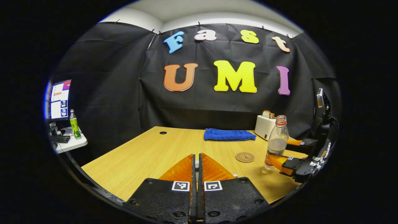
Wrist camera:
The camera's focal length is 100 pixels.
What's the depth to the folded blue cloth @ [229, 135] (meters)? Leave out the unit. 0.576
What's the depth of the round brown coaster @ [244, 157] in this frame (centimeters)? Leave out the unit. 35.6
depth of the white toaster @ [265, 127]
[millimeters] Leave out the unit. 516
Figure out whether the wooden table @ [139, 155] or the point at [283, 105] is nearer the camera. wooden table @ [139, 155]
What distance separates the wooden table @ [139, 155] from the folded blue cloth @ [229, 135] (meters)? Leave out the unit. 0.501
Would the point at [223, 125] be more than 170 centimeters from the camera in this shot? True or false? False.
